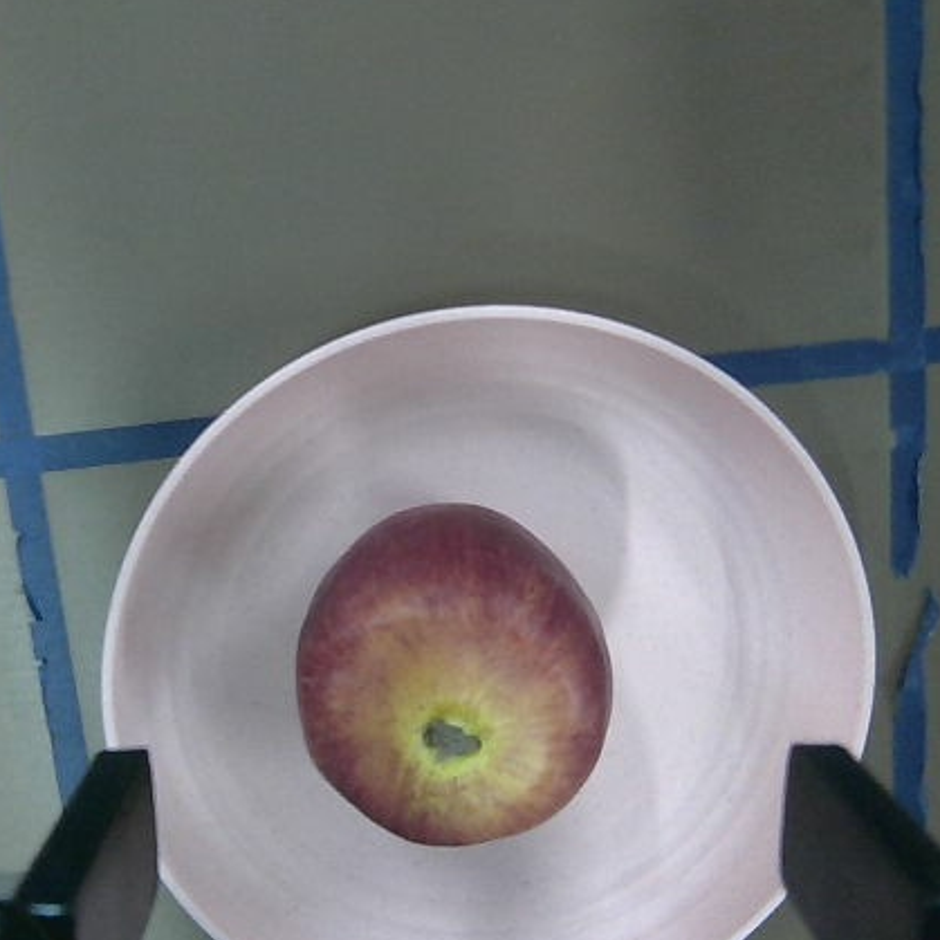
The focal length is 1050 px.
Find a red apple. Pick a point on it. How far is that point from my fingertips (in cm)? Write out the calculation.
Where the fingertips would meet: pixel (466, 775), depth ≈ 15.9 cm
Red apple: pixel (454, 669), depth ≈ 21.6 cm
Ahead = object depth − fingertip depth = 21.6 − 15.9 = 5.7 cm
Right of the fingertips ≈ 0.2 cm
Down from the fingertips ≈ -0.8 cm
Total distance = √(ahead² + right² + down²) = √(5.7² + 0.2² + (-0.8)²) = 5.8 cm
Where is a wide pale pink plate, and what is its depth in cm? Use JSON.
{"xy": [698, 526], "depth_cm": 27.6}
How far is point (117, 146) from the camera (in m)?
0.259
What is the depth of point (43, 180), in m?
0.261
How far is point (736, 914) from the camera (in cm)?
28.3
